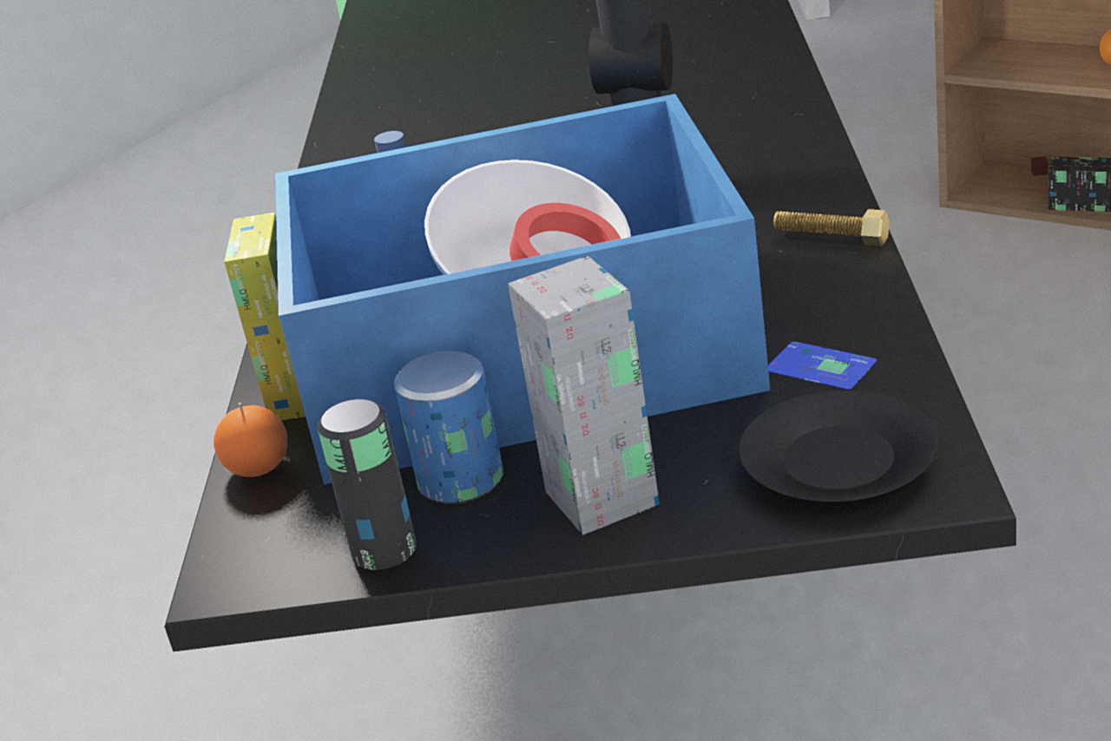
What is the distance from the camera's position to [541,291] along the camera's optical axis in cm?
123.4

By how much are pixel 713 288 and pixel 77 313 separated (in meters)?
2.247

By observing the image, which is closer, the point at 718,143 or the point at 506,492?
the point at 506,492

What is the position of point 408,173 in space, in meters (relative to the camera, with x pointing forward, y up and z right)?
(1.594, 0.193, -0.144)

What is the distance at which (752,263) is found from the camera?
1.374 meters

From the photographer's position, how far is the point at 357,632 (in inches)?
91.41

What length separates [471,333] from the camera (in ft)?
4.478

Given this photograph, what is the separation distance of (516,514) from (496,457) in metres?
0.057

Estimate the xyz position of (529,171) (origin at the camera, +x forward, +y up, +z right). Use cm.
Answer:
(156.6, 19.2, -2.5)

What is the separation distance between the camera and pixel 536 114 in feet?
6.787

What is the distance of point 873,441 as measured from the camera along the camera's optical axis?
134.3cm

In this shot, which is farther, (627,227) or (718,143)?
(718,143)

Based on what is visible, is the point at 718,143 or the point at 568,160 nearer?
the point at 568,160

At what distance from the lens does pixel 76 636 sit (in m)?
2.409

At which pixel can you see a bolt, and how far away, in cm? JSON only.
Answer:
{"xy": [838, 225], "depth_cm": 164.8}

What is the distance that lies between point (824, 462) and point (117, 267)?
2.475m

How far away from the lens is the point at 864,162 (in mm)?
3398

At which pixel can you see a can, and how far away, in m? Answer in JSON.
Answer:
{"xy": [367, 484], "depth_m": 1.249}
